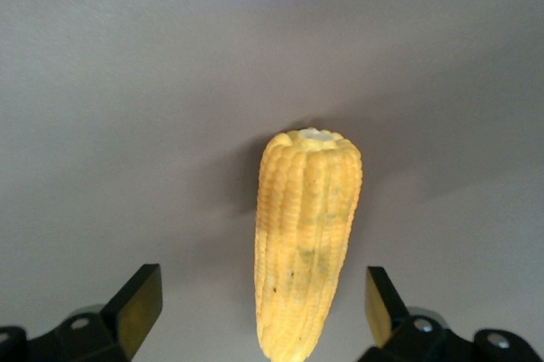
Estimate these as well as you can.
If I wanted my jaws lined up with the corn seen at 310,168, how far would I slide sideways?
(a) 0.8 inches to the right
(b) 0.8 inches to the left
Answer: a
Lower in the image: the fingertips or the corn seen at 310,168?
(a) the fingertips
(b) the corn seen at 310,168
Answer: a
